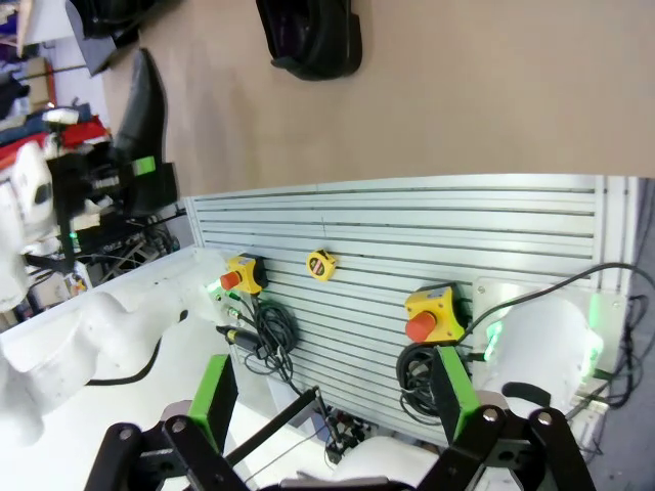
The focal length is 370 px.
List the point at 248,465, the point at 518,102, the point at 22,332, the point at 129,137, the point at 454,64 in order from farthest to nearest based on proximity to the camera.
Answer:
1. the point at 22,332
2. the point at 248,465
3. the point at 129,137
4. the point at 454,64
5. the point at 518,102

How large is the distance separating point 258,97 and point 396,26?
240mm

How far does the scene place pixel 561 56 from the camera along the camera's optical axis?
254 millimetres

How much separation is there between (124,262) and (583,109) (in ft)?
11.999

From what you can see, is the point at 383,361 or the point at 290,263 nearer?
the point at 383,361

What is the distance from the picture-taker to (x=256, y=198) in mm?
814

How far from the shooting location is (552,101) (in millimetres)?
278

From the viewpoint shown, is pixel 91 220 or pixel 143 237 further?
pixel 143 237

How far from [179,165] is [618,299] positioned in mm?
810

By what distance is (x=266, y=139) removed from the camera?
52.8cm

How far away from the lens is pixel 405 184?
56.8 cm

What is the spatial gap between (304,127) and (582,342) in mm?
475

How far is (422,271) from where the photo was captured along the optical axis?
0.607 metres

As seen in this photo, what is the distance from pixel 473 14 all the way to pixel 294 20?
0.639ft

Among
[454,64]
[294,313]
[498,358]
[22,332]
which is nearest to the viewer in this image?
[454,64]

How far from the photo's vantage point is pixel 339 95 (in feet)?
1.387

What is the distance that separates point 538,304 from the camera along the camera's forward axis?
0.457 meters

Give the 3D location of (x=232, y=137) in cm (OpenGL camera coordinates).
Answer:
(-15.4, 18.5, -57.5)

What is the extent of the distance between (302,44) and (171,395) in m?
2.048

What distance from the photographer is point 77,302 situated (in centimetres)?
160.4

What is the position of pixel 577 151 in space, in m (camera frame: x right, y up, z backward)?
(0.231, 0.092, -0.280)

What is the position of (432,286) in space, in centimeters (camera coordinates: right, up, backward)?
(17.5, -6.0, -60.2)

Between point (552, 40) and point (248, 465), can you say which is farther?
point (248, 465)
